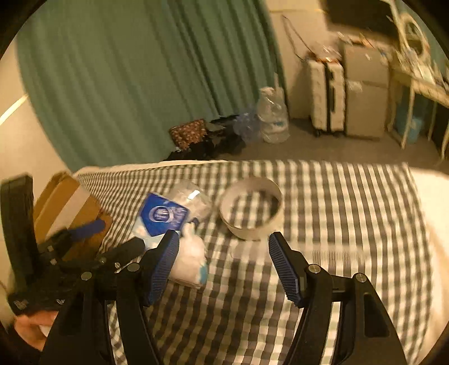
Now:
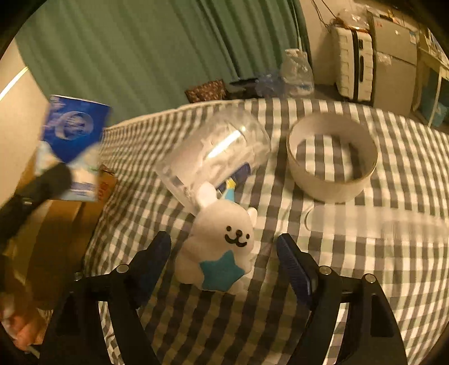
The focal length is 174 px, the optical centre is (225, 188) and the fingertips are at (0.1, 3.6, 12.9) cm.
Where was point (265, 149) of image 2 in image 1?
[208, 207]
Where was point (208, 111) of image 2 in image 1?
[170, 172]
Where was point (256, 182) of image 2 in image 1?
[204, 227]
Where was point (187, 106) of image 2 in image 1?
[158, 164]
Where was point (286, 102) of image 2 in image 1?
[230, 166]
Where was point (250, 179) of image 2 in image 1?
[200, 226]
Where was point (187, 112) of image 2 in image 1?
[157, 170]
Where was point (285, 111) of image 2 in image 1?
[228, 174]
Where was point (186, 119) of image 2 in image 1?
[156, 177]
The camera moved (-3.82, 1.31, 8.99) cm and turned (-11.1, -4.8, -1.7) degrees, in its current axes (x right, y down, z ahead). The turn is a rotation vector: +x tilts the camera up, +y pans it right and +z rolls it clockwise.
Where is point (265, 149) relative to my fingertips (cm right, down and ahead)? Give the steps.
Match in image 1: (208, 207)
Lens distortion: small
With the camera's turn undone = (208, 207) rotated by (11.1, 4.8, 1.7) degrees = (223, 173)
Disparity in x = 223 - 265 = -42 px
Pixels from centre = 223 - 225 = -2 px
Depth = (focal length * move right - pixels from centre * move ahead) / disparity = (174 * (-3.82) - (-2) * 8.99) / (-42) = (-664.68 - (-17.98)) / (-42) = -646.7 / (-42) = 15.4 cm
Right of the camera: about 3.7 cm
Down from the camera: about -3.6 cm
Offset = (right, down, depth) - fingertips = (3.7, -3.6, 15.4) - (0.1, 3.6, 12.9) = (3.6, -7.2, 2.5) cm
Between the fingers? no
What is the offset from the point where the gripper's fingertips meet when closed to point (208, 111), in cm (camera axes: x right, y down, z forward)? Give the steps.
Match in image 1: (170, 172)
Lens distortion: too large to triangulate
Depth: about 23.6 cm
Right of the camera: about -2.4 cm
Down from the camera: about -11.2 cm
Offset = (right, down, depth) - fingertips = (-2.4, -11.2, 23.6) - (0.1, 3.6, 12.9) = (-2.5, -14.8, 10.7) cm
Between the fingers? no
